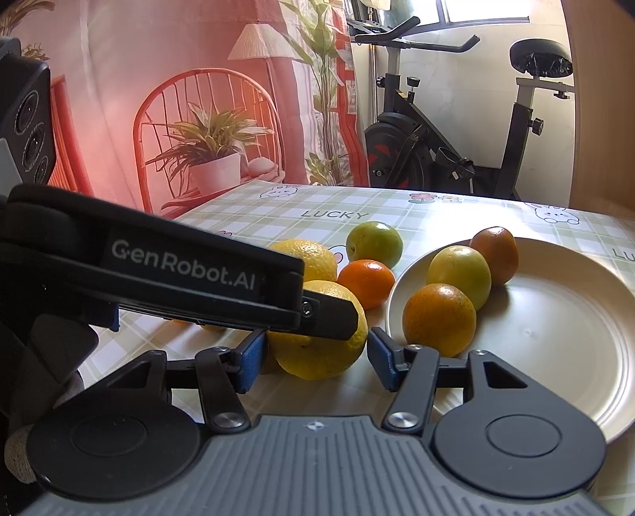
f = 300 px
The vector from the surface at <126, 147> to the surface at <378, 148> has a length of 98 centimetres.
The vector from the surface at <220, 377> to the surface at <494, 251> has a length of 19 centimetres.
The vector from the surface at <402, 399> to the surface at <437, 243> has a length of 24 centimetres.
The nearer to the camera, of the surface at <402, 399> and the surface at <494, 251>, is the surface at <402, 399>.
